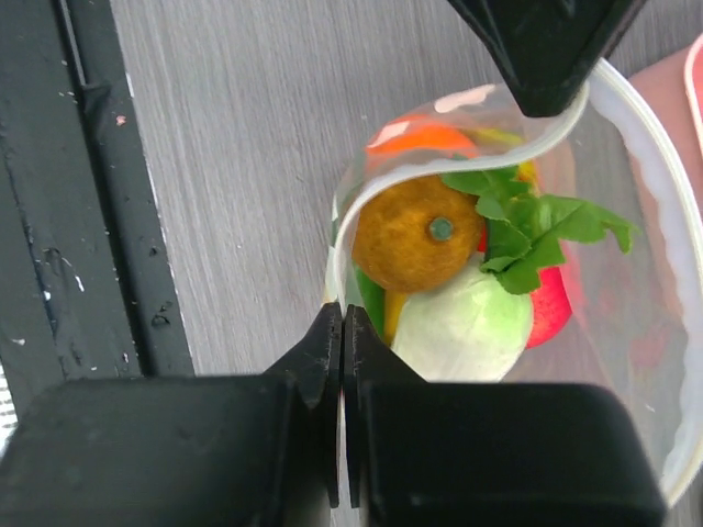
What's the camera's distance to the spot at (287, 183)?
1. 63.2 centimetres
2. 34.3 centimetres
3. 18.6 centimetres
2.
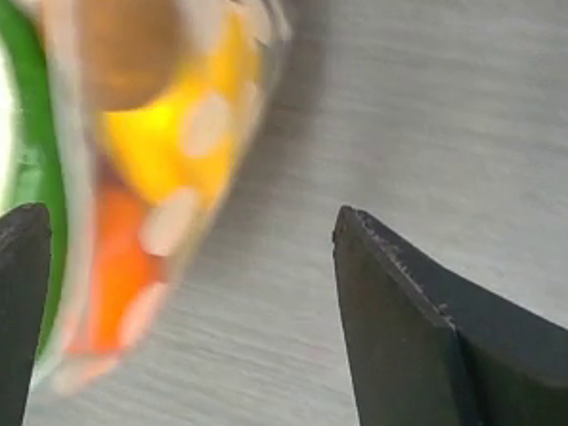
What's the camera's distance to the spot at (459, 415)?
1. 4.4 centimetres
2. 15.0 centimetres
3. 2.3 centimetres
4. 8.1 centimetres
4.
